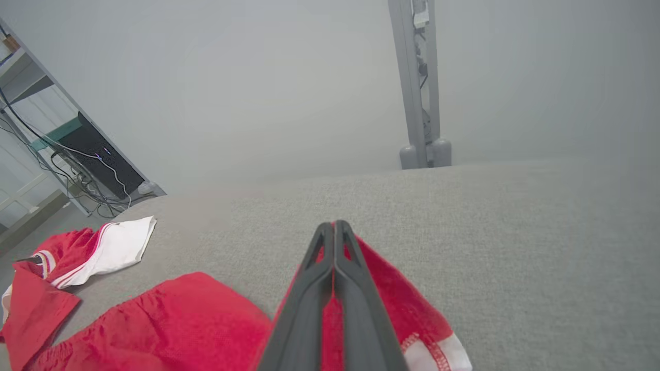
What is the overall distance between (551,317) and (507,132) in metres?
0.468

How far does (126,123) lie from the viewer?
0.786 meters

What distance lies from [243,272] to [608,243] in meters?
0.315

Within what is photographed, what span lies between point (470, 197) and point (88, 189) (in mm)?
2067

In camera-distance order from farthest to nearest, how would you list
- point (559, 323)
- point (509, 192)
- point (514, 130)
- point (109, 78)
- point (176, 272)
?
point (109, 78) > point (514, 130) > point (176, 272) > point (509, 192) > point (559, 323)

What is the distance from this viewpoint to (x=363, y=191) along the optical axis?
1.070 ft

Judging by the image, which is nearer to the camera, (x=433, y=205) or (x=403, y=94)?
(x=433, y=205)

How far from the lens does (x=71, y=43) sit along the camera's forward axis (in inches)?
24.67

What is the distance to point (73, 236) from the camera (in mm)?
407

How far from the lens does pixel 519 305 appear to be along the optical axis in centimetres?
16.7

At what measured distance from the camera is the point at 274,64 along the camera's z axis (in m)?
0.541

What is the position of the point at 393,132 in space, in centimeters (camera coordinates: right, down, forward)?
(14.8, -11.8, 57.6)

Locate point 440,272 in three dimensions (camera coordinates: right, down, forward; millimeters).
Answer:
(90, 70, 203)

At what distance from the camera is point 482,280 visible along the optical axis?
0.617 ft

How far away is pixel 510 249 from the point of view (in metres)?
0.201

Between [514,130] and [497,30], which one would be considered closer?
[497,30]

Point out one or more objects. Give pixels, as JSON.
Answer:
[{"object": "red cloth", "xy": [391, 304]}]

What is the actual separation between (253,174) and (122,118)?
1.434 feet
